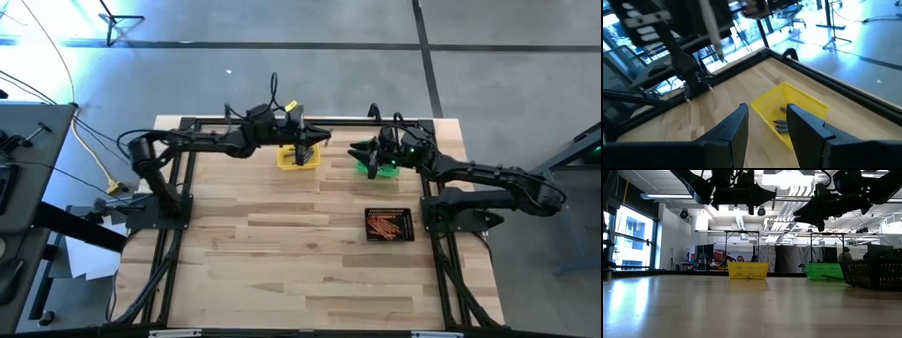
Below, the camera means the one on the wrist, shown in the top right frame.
Input: Horizontal alignment with the yellow bin at column 805, row 101 requires moving which way, left or right?
Output: right
